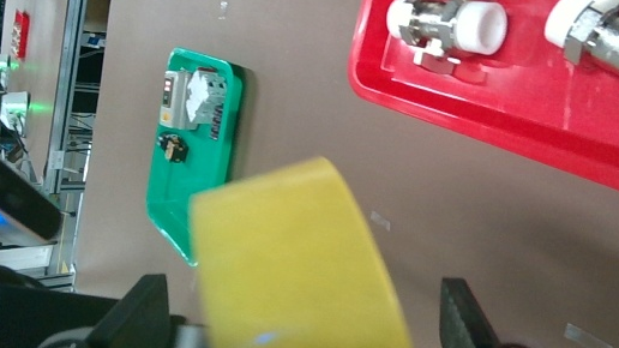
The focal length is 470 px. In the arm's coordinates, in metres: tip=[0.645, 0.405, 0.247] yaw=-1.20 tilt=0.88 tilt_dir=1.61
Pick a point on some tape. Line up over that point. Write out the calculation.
Tape: at (301, 298)
Going straight down, the gripper lands at: (309, 288)
Offset right in the picture ~ 0.017 m
Offset up in the picture ~ 0.003 m
Picture right, in the arm's axes = (cos(yaw), sin(yaw)) = (cos(-1.20), sin(-1.20)) = (0.362, -0.932)
Picture up, in the arm's axes = (-sin(yaw), cos(yaw)) = (0.932, 0.362)
Move = offset right * picture right + offset up * picture up = 0.017 * (0.362, -0.932) + 0.003 * (0.932, 0.362) = (0.009, -0.015) m
Target = tip + move = (0.645, 0.405) + (0.009, -0.015) = (0.654, 0.390) m
Distance to move = sqrt(0.009**2 + (-0.015)**2) = 0.017 m
Lined up before the move (within 0.02 m)? 0.017 < 0.02, so yes
